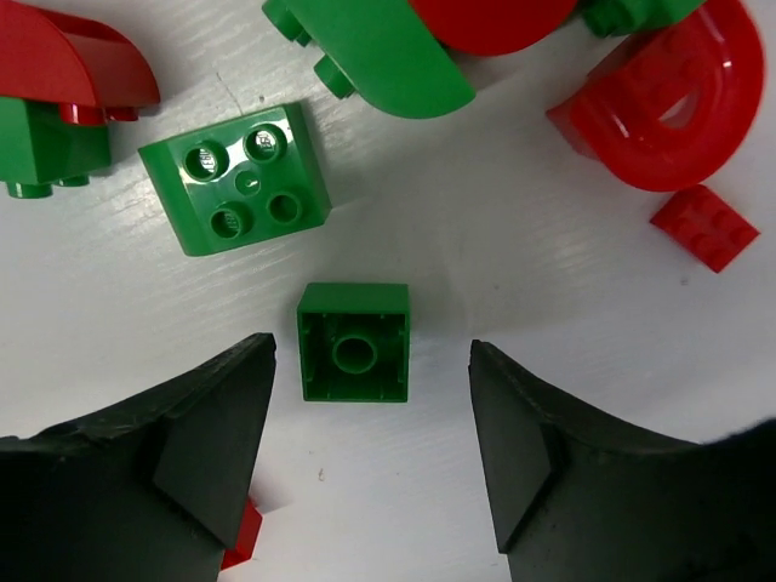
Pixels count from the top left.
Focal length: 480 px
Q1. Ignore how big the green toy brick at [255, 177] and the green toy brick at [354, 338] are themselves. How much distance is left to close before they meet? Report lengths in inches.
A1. 0.8 inches

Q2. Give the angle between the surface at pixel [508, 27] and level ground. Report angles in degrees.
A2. 9 degrees

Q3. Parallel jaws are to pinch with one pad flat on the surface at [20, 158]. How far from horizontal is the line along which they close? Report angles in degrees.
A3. 87 degrees

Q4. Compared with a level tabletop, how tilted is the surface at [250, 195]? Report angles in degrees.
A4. 3 degrees

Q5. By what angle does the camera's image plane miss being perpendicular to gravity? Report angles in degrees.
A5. 23 degrees

